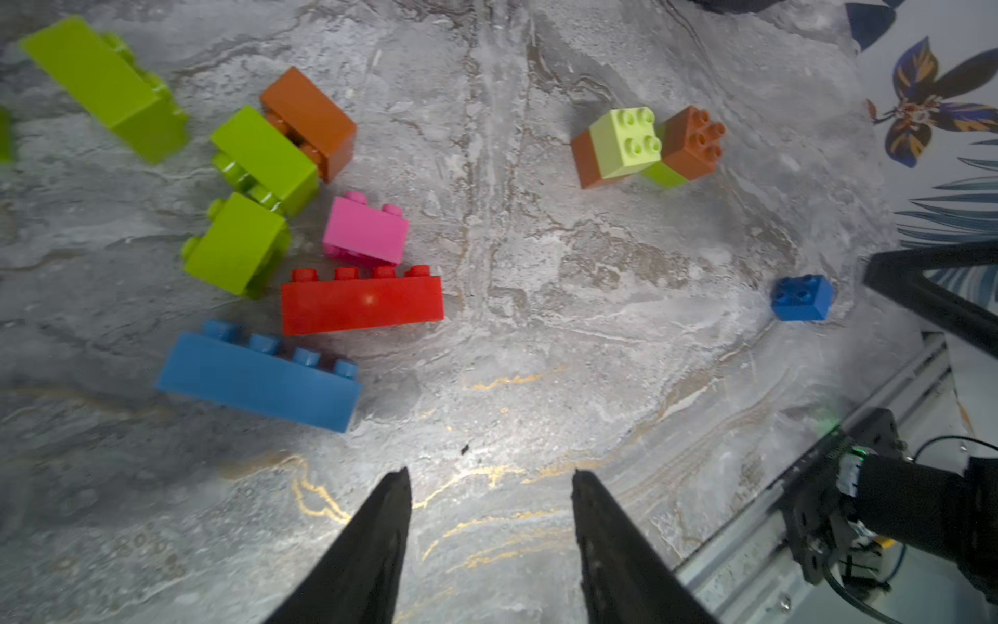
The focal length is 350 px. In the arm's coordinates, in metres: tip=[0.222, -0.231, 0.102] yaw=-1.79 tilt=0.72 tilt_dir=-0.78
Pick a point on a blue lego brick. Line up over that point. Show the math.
Blue lego brick: at (234, 375)
Where the gripper would land: (414, 421)
Error right in the image ≈ -0.073 m
Error up in the image ≈ 0.027 m
Image right, in the arm's axes = (cos(yaw), sin(yaw)) = (cos(-1.79), sin(-1.79)) = (-0.217, -0.976)
Image up, in the arm's axes = (-sin(yaw), cos(yaw)) = (0.976, -0.217)
Move = error right × image right + error up × image up = -0.073 × (-0.217, -0.976) + 0.027 × (0.976, -0.217) = (0.042, 0.065) m
New position = tip + move = (0.222, -0.231) + (0.042, 0.065) = (0.264, -0.166) m
Distance to move = √(0.042² + 0.065²) = 0.077 m
Lined up to begin with (within 0.02 m)? 0.077 ≥ 0.02, so no
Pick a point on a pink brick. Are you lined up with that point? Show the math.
Pink brick: at (365, 232)
Where the gripper would land: (414, 421)
Error right in the image ≈ -0.029 m
Error up in the image ≈ 0.082 m
Image right, in the arm's axes = (cos(yaw), sin(yaw)) = (cos(-1.79), sin(-1.79)) = (-0.217, -0.976)
Image up, in the arm's axes = (-sin(yaw), cos(yaw)) = (0.976, -0.217)
Move = error right × image right + error up × image up = -0.029 × (-0.217, -0.976) + 0.082 × (0.976, -0.217) = (0.086, 0.011) m
New position = tip + move = (0.222, -0.231) + (0.086, 0.011) = (0.308, -0.220) m
Distance to move = √(0.086² + 0.011²) = 0.087 m
Lined up (within 0.02 m)? 0.087 ≥ 0.02, so no
